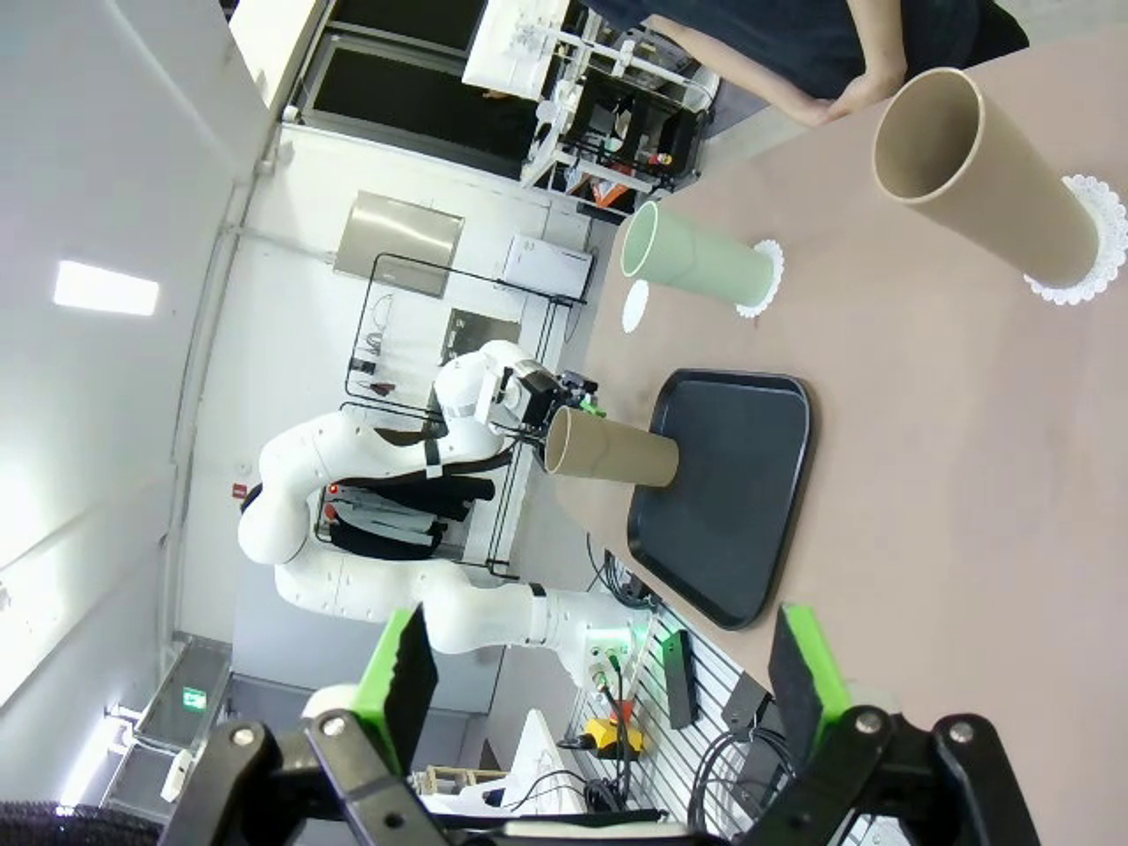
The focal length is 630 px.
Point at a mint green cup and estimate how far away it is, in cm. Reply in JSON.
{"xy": [672, 251], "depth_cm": 64.2}
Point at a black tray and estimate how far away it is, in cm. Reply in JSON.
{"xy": [711, 533], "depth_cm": 69.8}
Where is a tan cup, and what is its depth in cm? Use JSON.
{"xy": [1028, 207], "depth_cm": 26.3}
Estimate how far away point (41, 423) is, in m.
2.10
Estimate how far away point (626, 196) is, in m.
3.68
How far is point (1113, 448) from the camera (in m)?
0.28
